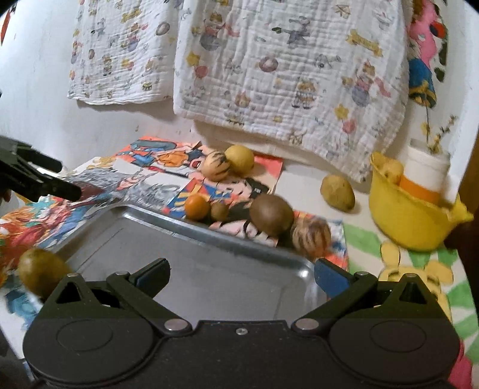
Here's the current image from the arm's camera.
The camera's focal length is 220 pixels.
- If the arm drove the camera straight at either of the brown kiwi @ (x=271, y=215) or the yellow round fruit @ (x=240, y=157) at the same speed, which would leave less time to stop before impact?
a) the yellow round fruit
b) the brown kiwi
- b) the brown kiwi
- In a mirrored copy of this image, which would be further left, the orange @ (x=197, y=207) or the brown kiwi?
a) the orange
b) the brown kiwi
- b) the brown kiwi
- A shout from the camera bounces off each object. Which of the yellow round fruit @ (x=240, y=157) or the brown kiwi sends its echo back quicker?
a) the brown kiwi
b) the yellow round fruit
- a) the brown kiwi
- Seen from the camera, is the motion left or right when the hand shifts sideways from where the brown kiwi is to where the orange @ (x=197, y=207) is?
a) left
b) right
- a) left
